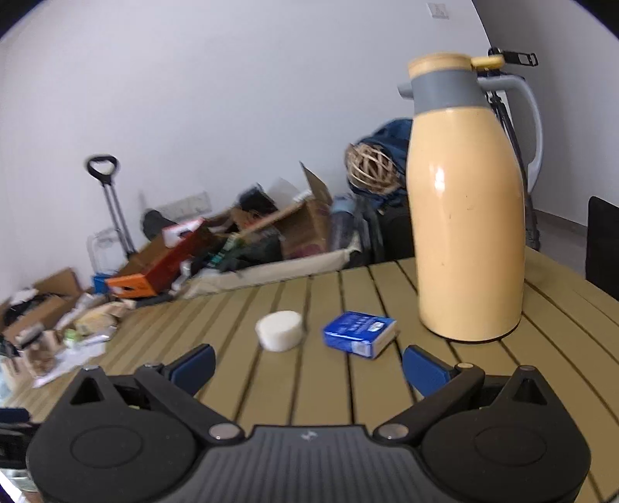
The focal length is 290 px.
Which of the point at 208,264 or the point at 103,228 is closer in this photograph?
the point at 208,264

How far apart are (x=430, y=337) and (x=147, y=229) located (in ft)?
3.836

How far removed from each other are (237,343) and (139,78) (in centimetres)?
133.7

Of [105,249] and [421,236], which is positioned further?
[105,249]

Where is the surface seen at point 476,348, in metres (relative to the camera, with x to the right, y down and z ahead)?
(0.185, 0.078, 0.278)

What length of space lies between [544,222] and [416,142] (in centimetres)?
259.7

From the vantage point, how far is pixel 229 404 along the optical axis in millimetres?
290

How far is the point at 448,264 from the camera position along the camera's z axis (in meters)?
0.273

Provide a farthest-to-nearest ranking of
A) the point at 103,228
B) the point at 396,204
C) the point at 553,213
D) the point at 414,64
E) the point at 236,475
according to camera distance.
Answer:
the point at 553,213 → the point at 103,228 → the point at 396,204 → the point at 414,64 → the point at 236,475

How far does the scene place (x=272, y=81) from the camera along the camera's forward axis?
3.087ft

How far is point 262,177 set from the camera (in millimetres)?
1085

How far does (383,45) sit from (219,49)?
0.684m

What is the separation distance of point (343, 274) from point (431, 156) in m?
0.350

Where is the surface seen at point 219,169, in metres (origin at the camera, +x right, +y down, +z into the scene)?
(-0.374, -0.447, 1.078)

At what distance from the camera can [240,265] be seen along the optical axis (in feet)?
2.158

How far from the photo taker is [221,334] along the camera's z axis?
448 mm

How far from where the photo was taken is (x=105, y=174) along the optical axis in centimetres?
84.0

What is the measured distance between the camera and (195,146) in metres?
1.043

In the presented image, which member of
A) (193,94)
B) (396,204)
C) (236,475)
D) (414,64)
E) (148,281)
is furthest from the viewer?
(193,94)

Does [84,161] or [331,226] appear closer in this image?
[331,226]

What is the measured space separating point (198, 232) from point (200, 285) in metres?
0.284

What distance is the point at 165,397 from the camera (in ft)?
0.219

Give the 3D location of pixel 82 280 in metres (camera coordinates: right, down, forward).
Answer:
(-1.310, 0.010, 1.261)
